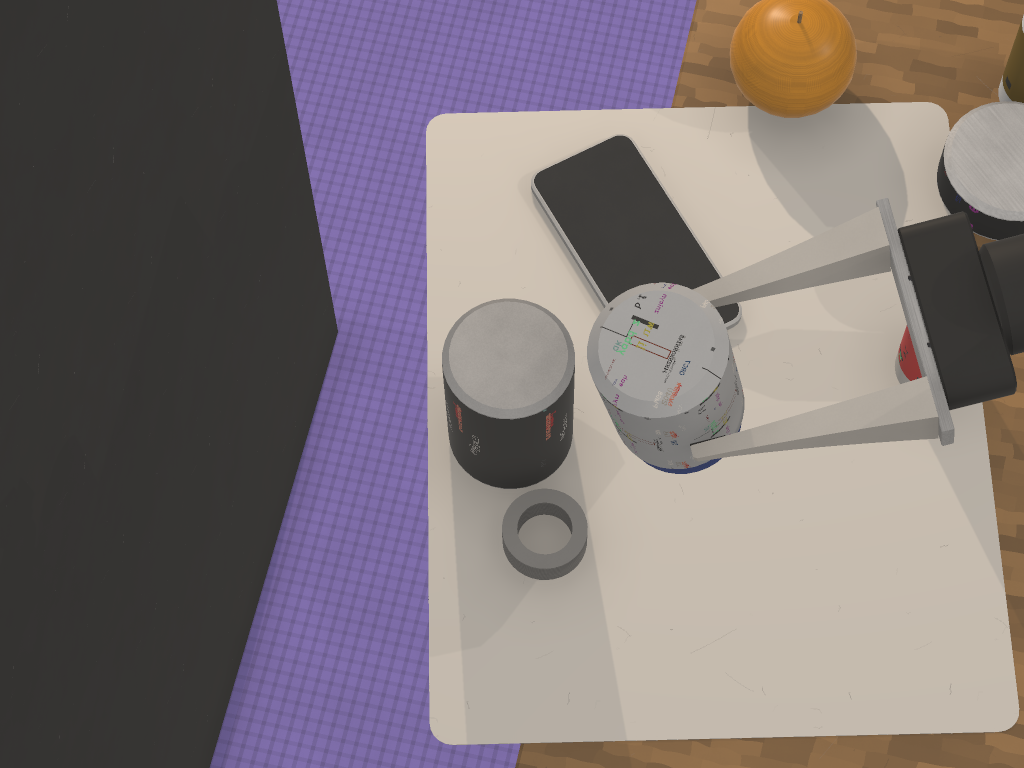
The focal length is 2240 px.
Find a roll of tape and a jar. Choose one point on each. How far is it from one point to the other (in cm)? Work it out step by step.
Roll of tape: pixel (551, 507), depth ~ 130.4 cm
Jar: pixel (666, 374), depth ~ 100.1 cm
Gap in the image plane ~ 8.9 cm
Depth gap = 130.4 - 100.1 = 30.3 cm
Total distance = sqrt(gap in the image plane**2 + depth gap**2) = sqrt(8.9**2 + 30.3**2) = 31.6 cm
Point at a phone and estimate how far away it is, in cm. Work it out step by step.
Location: (623, 223)
Edge pixels: (574, 258), (671, 198)
Span in the image = sqrt((671 - 574)**2 + (258 - 198)**2) = 114 px
Actual span ~ 7.3 cm
Depth = focal length * actual span / span in the image = 2240 * 7.3 / 114 = 143.4 cm
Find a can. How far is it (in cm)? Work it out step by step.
Location: (509, 392)
Edge pixels: (445, 394), (573, 394)
Span in the image = 573 - 445 = 128 px
Actual span ~ 7.1 cm
Depth = focal length * actual span / span in the image = 2240 * 7.1 / 128 = 124.2 cm
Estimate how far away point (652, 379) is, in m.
1.001
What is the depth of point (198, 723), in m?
1.992
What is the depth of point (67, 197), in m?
1.335
